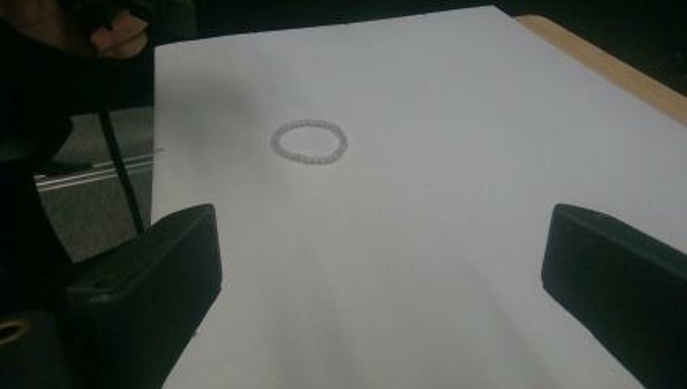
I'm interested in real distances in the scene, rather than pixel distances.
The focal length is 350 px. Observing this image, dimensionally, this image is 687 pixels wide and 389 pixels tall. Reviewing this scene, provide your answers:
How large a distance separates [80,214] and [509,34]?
1.265m

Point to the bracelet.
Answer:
[308, 141]

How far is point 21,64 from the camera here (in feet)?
0.950

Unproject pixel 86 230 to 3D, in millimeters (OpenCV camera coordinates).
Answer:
(-781, 112, 1065)

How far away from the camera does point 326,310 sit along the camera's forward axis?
0.218 m

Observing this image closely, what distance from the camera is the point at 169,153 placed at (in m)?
0.310

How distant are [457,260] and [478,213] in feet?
0.164

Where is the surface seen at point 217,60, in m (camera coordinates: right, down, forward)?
(-0.149, -0.159, 0.419)

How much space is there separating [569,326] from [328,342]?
14.9 centimetres

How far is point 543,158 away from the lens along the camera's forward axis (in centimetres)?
32.0

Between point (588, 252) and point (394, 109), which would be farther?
point (394, 109)

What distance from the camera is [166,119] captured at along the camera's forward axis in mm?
342

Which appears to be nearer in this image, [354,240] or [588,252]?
[588,252]

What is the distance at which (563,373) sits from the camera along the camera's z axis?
19.8cm

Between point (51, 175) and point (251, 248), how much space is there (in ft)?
4.447

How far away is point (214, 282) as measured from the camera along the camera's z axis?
0.084m

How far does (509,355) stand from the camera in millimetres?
203

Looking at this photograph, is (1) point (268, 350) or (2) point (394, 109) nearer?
(1) point (268, 350)
